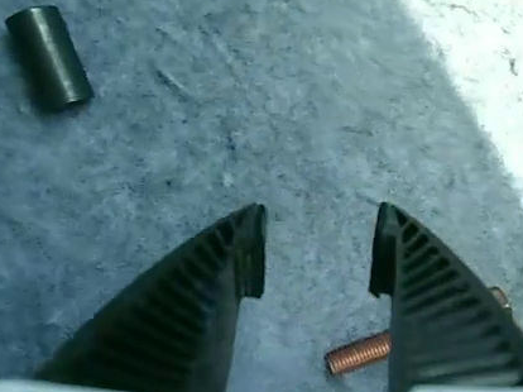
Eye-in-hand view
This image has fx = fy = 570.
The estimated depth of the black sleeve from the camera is 19.2 cm.
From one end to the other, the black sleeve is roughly 3.5 cm.
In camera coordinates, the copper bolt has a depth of 22.1 cm.
